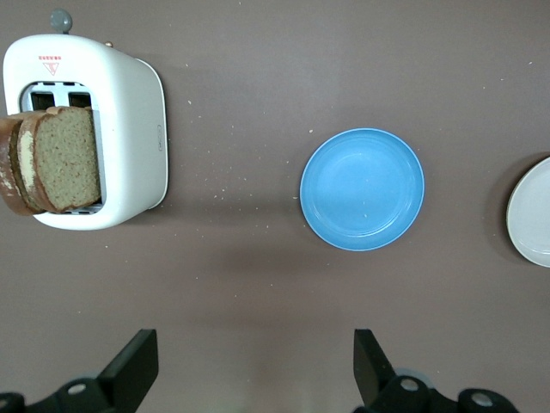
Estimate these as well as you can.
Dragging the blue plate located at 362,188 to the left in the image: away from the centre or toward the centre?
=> toward the centre
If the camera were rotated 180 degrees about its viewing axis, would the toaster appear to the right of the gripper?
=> yes
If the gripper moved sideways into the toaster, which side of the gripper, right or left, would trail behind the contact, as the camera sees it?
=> right
